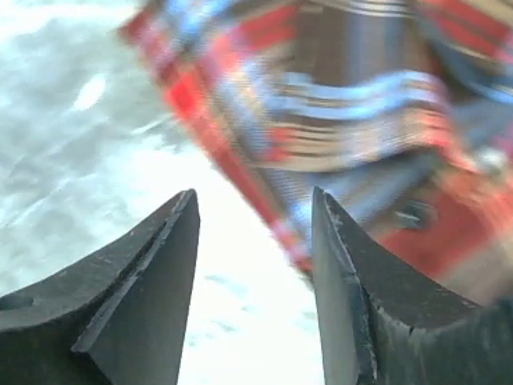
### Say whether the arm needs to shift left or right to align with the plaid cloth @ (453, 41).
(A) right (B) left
A

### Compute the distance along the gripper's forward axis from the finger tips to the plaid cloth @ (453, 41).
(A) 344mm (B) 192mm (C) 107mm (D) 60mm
C

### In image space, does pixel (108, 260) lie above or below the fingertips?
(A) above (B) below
B

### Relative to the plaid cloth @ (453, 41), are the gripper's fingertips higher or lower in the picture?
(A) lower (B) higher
A

